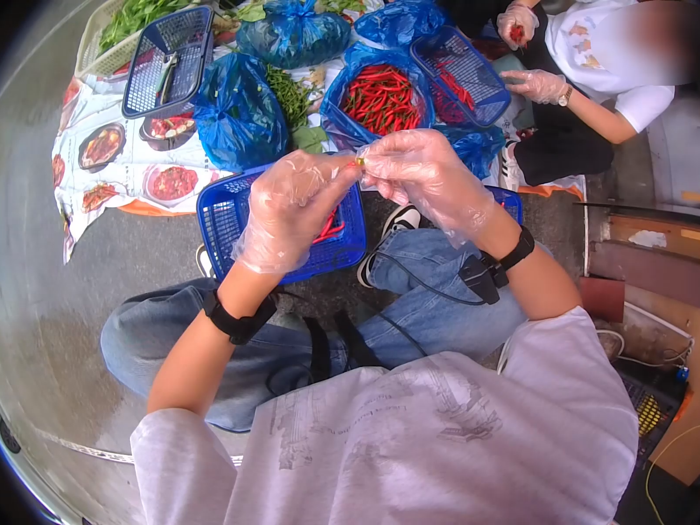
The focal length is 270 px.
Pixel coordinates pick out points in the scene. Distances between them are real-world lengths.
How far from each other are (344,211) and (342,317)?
0.26 m

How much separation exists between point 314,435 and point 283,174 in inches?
9.67

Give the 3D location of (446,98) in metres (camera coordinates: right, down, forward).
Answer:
(0.306, -0.543, 0.724)

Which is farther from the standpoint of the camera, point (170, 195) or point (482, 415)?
point (170, 195)

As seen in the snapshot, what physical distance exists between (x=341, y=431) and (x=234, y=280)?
0.21 metres

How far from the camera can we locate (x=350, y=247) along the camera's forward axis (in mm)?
607

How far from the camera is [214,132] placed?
53.1cm

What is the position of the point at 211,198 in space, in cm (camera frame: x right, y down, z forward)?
(-29.5, -13.4, 50.6)

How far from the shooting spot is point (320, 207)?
0.25 meters

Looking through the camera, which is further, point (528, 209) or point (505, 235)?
point (528, 209)

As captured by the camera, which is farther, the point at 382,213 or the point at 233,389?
the point at 382,213

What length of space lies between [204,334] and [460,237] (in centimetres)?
28.5

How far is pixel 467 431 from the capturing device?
201 mm

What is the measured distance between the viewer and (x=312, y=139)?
693mm

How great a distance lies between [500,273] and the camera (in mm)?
269

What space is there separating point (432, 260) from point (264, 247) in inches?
13.97

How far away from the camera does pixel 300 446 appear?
207mm

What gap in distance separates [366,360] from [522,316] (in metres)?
0.27

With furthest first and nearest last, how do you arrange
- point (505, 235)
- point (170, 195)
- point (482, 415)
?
point (170, 195) → point (505, 235) → point (482, 415)

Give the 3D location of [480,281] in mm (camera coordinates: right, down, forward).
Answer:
(142, 21, 270)

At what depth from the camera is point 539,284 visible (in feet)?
0.95

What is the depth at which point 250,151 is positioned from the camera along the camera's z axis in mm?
574

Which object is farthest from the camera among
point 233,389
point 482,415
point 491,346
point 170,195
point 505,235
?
point 170,195
